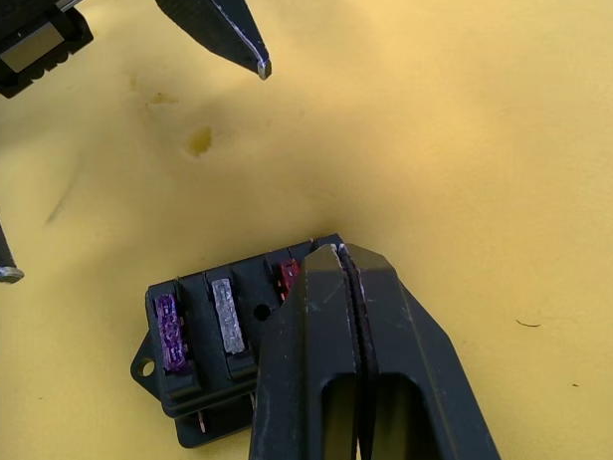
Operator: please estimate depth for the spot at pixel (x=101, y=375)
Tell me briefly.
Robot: 4.7 inches from the camera.
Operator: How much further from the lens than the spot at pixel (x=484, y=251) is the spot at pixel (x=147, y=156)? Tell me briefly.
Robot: 1.5 inches, approximately.
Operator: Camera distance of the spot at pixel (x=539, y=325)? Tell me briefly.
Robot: The spot at pixel (x=539, y=325) sits about 4.0 inches away.
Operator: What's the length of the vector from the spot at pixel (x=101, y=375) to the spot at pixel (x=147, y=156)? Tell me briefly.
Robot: My estimate is 3.2 inches.
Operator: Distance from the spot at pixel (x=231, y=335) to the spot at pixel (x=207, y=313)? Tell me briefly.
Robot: That's roughly 0.4 inches.
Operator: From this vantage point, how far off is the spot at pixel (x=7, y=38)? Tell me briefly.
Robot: 4.3 inches or so.
